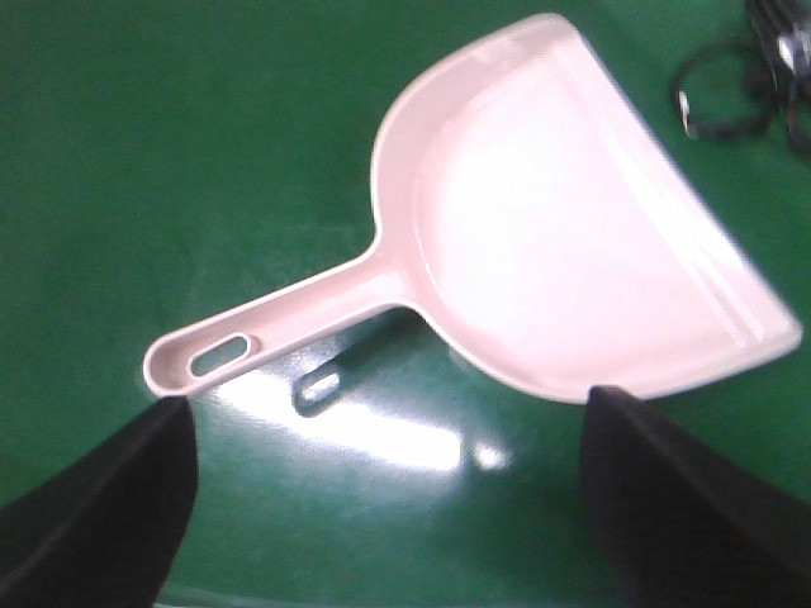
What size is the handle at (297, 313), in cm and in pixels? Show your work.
True span ≈ 12.3 cm
Edge pixels: (146, 379), (395, 272)
Span in pixels = √((395 − 146)² + (379 − 272)²) = 271 px
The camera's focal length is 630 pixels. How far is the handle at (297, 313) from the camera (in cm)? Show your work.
Depth = focal length × true span / span in pixels = 630 × 12.3 / 271 = 28.6 cm
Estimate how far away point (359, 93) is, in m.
0.41
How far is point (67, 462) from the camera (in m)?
0.39
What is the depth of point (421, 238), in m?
0.36
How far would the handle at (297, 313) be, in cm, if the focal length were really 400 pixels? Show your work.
Depth = focal length × true span / span in pixels = 400 × 12.3 / 271 = 18.2 cm
